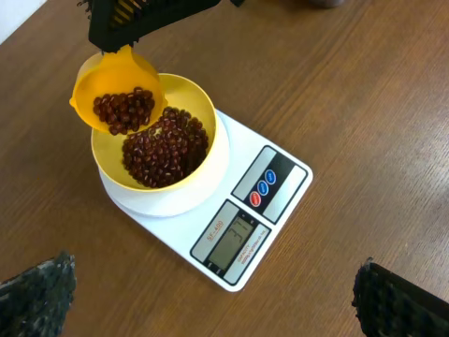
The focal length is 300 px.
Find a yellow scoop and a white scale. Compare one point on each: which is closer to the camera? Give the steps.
Yellow scoop: at (118, 71), depth ≈ 20.6 cm
White scale: at (217, 219), depth ≈ 31.1 cm
Depths: 20.6 < 31.1
Closer to the camera: yellow scoop
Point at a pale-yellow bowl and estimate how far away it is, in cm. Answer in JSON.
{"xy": [186, 97], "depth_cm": 31.2}
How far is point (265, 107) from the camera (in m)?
0.372
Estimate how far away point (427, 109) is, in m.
0.351
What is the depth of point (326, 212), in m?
0.324
